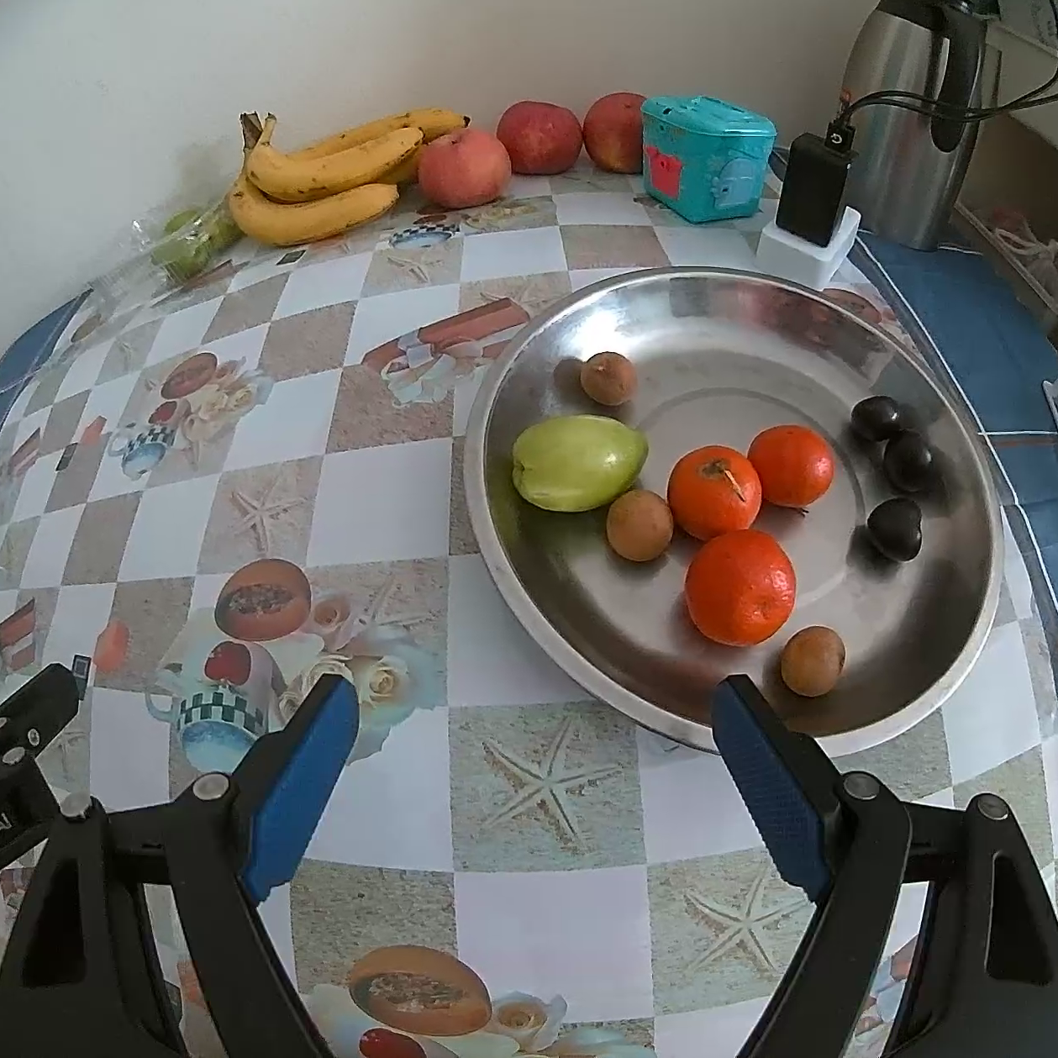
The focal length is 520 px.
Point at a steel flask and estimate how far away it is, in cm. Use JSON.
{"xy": [895, 173], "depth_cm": 26.4}
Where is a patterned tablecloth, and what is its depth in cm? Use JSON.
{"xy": [399, 554], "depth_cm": 21.2}
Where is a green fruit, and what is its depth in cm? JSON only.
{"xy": [576, 462], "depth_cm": 18.7}
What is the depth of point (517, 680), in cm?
18.4
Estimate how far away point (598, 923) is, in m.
0.141
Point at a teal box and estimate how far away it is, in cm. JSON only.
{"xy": [706, 158], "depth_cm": 25.9}
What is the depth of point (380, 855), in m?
0.157
